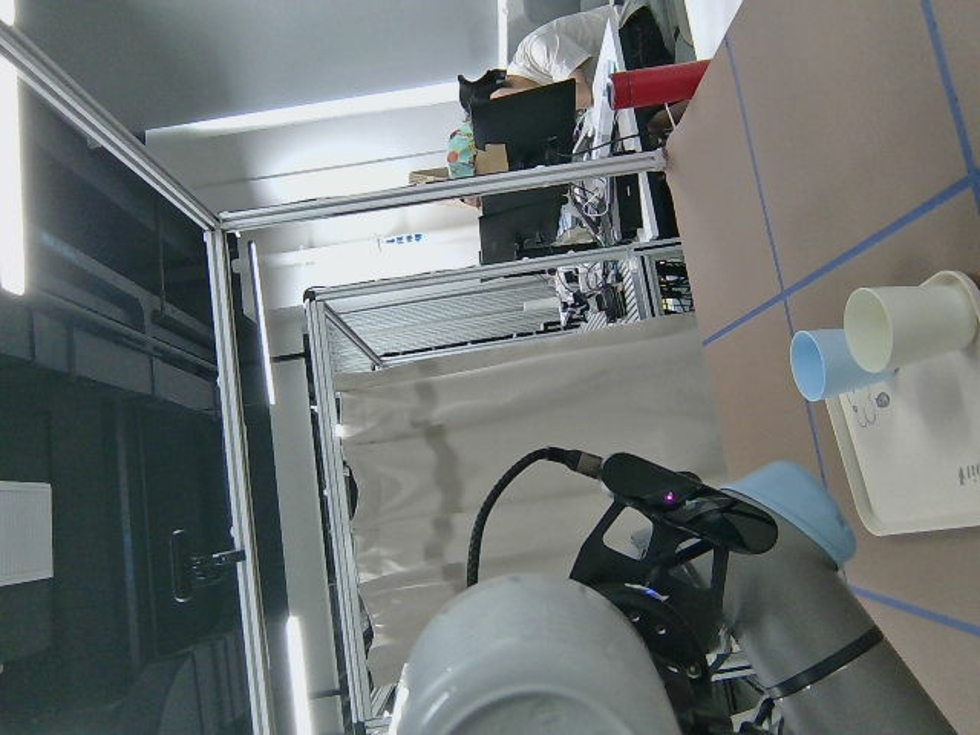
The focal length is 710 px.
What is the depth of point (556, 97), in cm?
213.5
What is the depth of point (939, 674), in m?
0.745
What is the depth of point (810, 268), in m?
0.894
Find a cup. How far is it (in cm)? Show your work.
Position in the image: (821, 360)
Endpoints: (830, 330), (848, 390)
Size in pixels = sqrt((848 - 830)^2 + (390 - 330)^2) = 63 px
Real size: about 6.4 cm
Distance = focal length * real size / size in pixels = 710 * 6.4 / 63 = 72.1 cm
